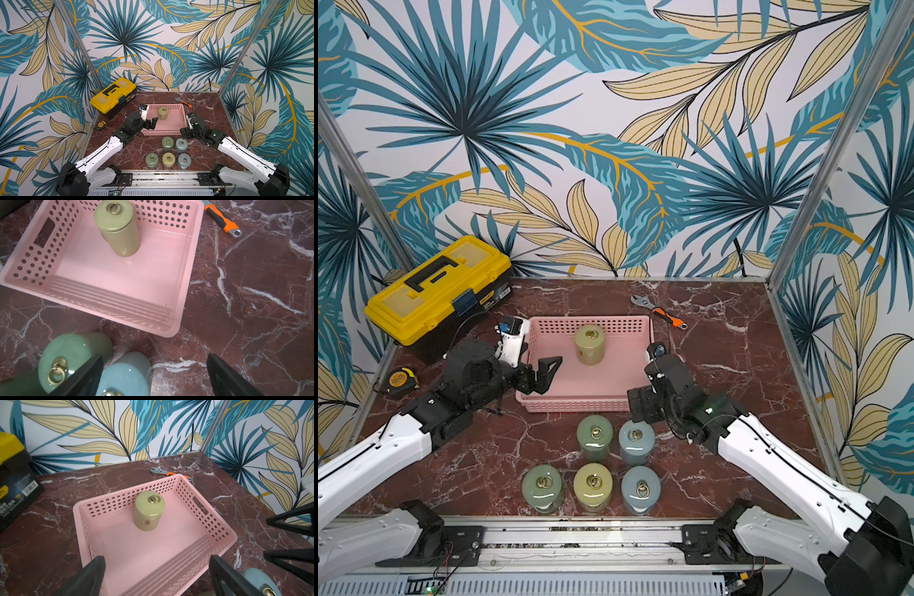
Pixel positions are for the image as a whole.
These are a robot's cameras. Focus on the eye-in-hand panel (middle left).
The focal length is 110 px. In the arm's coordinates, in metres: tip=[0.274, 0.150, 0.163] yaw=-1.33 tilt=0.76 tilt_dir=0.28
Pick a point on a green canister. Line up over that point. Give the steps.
Green canister: pixel (68, 352)
Spot straight below the gripper: (157, 343)
Offset right in the picture ≈ -0.127 m
Offset up in the picture ≈ -0.006 m
Picture right, in the arm's axes = (cos(yaw), sin(yaw)) = (cos(-1.33), sin(-1.33)) = (0.238, -0.971)
Picture up, in the arm's axes = (-sin(yaw), cos(yaw)) = (0.971, 0.238)
Move = offset right × picture right + offset up × picture up = -0.127 × (0.238, -0.971) + (-0.006) × (0.971, 0.238) = (-0.036, 0.122) m
Goal = tip + move = (0.274, 0.150) + (-0.036, 0.122) = (0.238, 0.272) m
Length of the move = √((-0.036)² + 0.122²) = 0.127 m
Lined up before moving (within 0.02 m)? 0.127 ≥ 0.02, so no
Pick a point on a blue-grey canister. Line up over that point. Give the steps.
Blue-grey canister: pixel (125, 371)
Spot straight below the gripper: (157, 343)
Offset right in the picture ≈ -0.042 m
Offset up in the picture ≈ -0.028 m
Picture right, in the arm's axes = (cos(yaw), sin(yaw)) = (cos(-1.33), sin(-1.33)) = (0.238, -0.971)
Picture up, in the arm's axes = (-sin(yaw), cos(yaw)) = (0.971, 0.238)
Move = offset right × picture right + offset up × picture up = -0.042 × (0.238, -0.971) + (-0.028) × (0.971, 0.238) = (-0.037, 0.034) m
Goal = tip + move = (0.274, 0.150) + (-0.037, 0.034) = (0.237, 0.184) m
Length of the move = √((-0.037)² + 0.034²) = 0.050 m
Lined up before moving (within 0.02 m)? 0.050 ≥ 0.02, so no
